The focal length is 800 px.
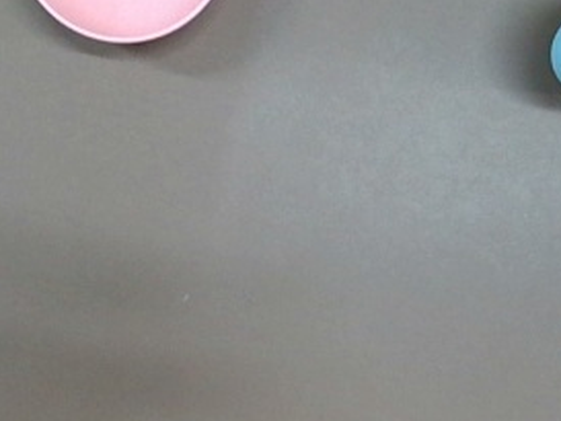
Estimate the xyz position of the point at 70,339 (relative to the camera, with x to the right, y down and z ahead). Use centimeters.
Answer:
(-14.7, 9.1, 55.0)

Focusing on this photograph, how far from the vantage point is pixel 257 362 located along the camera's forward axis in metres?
0.550

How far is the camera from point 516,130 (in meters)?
0.545

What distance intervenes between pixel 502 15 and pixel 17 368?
0.410 m

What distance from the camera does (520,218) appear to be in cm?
54.7

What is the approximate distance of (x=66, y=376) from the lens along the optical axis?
1.807 ft

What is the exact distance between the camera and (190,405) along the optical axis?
21.70 inches

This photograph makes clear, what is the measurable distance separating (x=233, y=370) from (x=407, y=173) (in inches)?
7.15

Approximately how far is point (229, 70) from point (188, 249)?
0.405ft

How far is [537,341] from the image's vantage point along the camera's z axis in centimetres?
55.0

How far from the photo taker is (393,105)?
1.787 ft

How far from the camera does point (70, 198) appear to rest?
54.7cm

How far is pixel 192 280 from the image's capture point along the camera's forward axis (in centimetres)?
54.8

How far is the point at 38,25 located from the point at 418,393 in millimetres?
361

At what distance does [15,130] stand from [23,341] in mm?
147

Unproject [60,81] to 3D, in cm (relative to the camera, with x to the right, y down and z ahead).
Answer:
(-14.8, -8.6, 54.4)

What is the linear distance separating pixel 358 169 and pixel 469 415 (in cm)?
19.0

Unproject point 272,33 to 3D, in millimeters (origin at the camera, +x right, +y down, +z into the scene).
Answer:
(-6, -116, 543)
